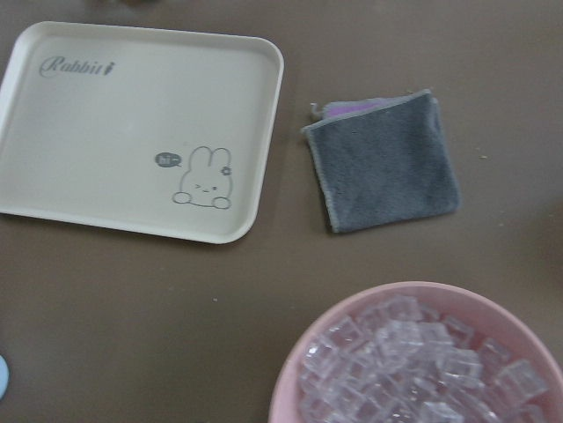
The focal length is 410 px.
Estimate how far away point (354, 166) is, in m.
0.404
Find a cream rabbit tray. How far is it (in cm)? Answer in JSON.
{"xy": [135, 129], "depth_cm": 44.2}
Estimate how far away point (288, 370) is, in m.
0.302
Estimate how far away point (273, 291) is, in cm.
39.7
